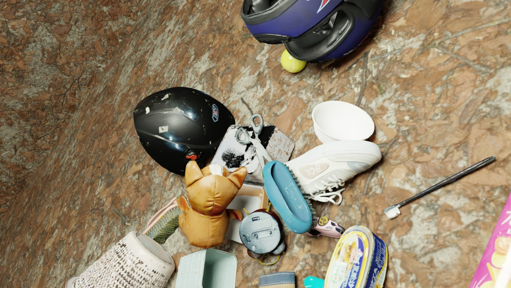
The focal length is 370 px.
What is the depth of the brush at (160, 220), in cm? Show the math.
Edge pixels: (176, 198), (143, 233)
Physical span across the view ≈ 13.7 cm
Apparent span = sqrt((176 - 143)^2 + (233 - 198)^2) = 48 px
Distance = focal length * physical span / apparent span = 370 * 13.7 / 48 = 105.6 cm
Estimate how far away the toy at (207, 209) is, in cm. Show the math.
Edge pixels: (211, 164), (211, 247)
Physical span across the view ≈ 17.1 cm
Apparent span = 247 - 164 = 83 px
Distance = focal length * physical span / apparent span = 370 * 17.1 / 83 = 76.2 cm
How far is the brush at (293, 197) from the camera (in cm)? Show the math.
Edge pixels: (266, 163), (309, 231)
Physical span across the view ≈ 14.1 cm
Apparent span = sqrt((309 - 266)^2 + (231 - 163)^2) = 80 px
Distance = focal length * physical span / apparent span = 370 * 14.1 / 80 = 65.2 cm
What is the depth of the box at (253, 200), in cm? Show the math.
Edge pixels: (282, 132), (226, 238)
Physical span across the view ≈ 27.6 cm
Apparent span = sqrt((282 - 226)^2 + (238 - 132)^2) = 120 px
Distance = focal length * physical span / apparent span = 370 * 27.6 / 120 = 85.1 cm
